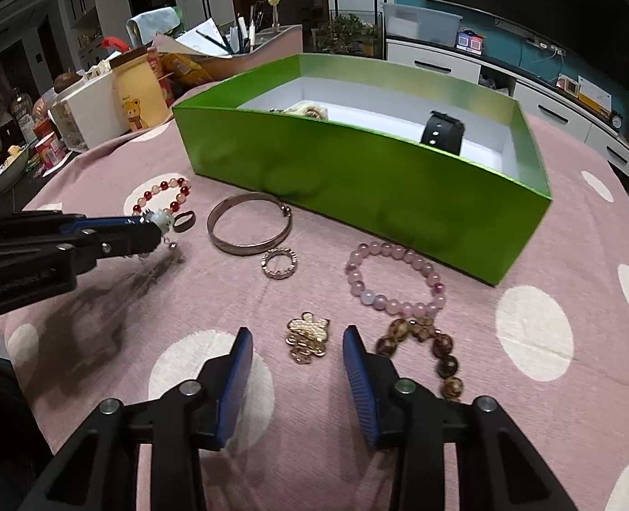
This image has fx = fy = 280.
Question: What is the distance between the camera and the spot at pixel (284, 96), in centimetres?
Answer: roughly 31.5 cm

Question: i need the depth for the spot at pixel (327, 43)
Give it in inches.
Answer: roughly 61.1 in

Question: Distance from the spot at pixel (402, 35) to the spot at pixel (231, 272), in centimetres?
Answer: roughly 186.3 cm

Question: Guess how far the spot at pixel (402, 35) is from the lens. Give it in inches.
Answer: roughly 50.2 in

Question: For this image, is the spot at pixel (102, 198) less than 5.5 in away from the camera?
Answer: no

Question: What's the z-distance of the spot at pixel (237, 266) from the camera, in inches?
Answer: roughly 6.9 in

